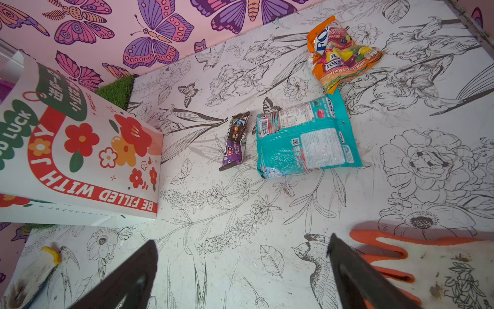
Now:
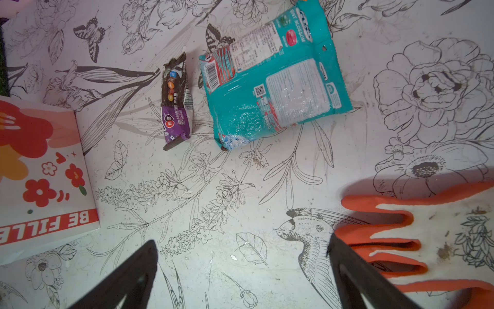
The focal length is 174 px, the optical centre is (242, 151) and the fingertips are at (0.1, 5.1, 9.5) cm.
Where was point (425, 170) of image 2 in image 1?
[422, 222]
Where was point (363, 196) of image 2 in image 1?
[366, 230]
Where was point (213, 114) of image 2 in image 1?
[259, 152]
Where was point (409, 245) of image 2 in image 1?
[404, 279]
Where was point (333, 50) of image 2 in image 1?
[349, 125]
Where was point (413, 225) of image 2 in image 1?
[407, 260]
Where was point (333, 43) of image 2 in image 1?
[350, 121]
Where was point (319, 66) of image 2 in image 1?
[339, 133]
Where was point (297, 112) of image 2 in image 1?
[320, 160]
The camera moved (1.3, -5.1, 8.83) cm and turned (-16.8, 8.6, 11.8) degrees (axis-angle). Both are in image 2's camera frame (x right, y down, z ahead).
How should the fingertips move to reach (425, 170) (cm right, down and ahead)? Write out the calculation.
Same point in image 1: (422, 222)
Lens distortion: small
Without the rotation = (422, 222) rotated by (16.8, -8.6, -11.8) degrees = (373, 134)
Shift in x = 373 - 425 = -52 px
Pixels from centre = 373 - 242 = 131 px
Depth = (focal length * move right - pixels from centre * move ahead) / shift = (174 * 1.3 - 131 * 8.83) / (-52) = (226.2 - 1156.73) / (-52) = -930.53 / (-52) = 17.9 cm
Right of the camera ≈ 18.9 cm
Down from the camera ≈ 1.8 cm
From the fingertips = (right, down, depth) - fingertips = (18.9, 1.8, 17.9) - (0.1, 5.1, 9.5) = (18.8, -3.3, 8.4) cm
Would the fingertips close on that exact spot? no
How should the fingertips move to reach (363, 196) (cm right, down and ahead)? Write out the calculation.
Same point in image 1: (366, 230)
Lens distortion: small, but non-square pixels can throw off triangulation
Depth ≈ 17.6 cm
Right of the camera ≈ 12.2 cm
Down from the camera ≈ 4.3 cm
From the fingertips = (right, down, depth) - fingertips = (12.2, 4.3, 17.6) - (0.1, 5.1, 9.5) = (12.1, -0.8, 8.1) cm
Would the fingertips close on that exact spot? no
